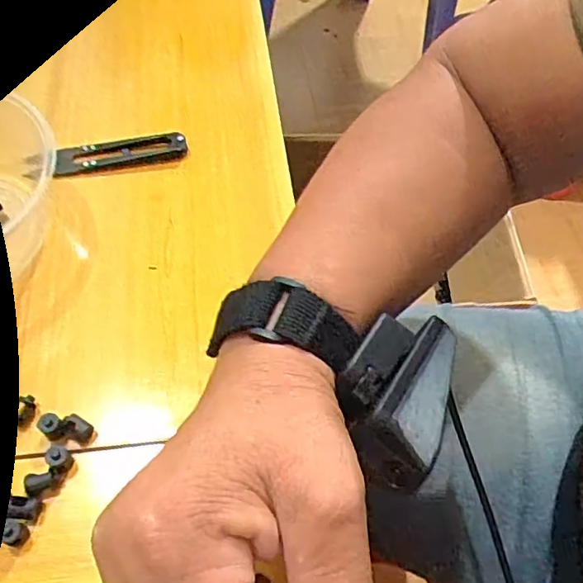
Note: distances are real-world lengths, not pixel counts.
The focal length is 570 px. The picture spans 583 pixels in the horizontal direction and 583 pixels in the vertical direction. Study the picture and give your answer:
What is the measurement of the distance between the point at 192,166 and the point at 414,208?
18.1cm

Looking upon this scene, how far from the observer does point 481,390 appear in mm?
341

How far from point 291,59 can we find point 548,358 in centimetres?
100.0

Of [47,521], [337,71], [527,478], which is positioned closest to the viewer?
[47,521]

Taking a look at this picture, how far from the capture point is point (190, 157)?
0.375 metres

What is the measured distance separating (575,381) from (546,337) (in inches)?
1.48

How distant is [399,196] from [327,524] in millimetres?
140

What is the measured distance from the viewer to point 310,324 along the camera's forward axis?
202 millimetres

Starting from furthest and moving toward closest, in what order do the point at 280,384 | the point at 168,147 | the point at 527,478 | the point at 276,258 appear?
the point at 168,147 → the point at 527,478 → the point at 276,258 → the point at 280,384

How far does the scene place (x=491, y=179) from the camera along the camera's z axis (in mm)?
257

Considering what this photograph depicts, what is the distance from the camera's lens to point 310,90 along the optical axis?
44.66 inches

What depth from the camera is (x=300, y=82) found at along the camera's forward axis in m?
1.134

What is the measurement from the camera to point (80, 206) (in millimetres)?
349

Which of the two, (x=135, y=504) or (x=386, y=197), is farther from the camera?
(x=386, y=197)

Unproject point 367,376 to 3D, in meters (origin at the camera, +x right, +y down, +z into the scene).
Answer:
(0.027, 0.030, 0.197)

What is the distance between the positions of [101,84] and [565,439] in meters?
0.396

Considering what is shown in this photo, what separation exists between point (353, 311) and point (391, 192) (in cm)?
6.0

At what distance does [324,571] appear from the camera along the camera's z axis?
152 mm

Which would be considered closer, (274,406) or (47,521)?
(274,406)

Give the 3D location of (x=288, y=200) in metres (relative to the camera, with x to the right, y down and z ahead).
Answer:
(-0.002, -0.058, 0.362)

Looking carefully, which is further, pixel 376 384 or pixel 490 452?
pixel 490 452

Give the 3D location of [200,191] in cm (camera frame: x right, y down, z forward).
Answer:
(-5.8, -6.4, 36.2)

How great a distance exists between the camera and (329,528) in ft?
0.505
